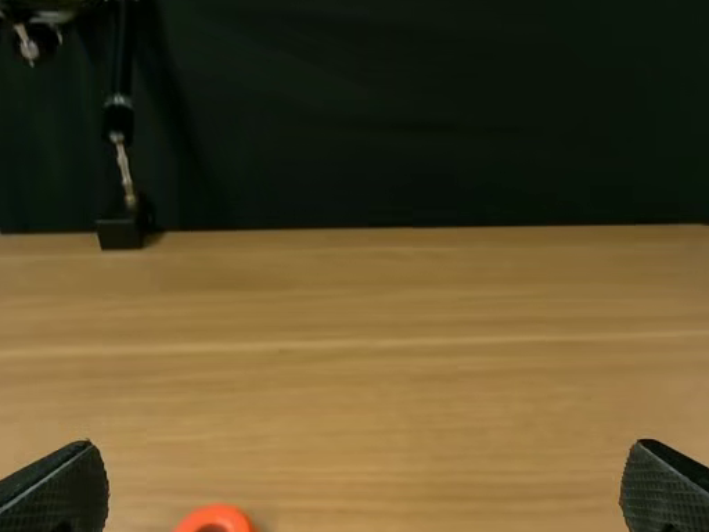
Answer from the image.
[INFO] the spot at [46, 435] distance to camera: 13.4 inches
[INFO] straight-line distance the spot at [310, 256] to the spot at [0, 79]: 18.0 inches
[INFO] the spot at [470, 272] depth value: 21.2 inches
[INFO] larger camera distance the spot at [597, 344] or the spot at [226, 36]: the spot at [226, 36]
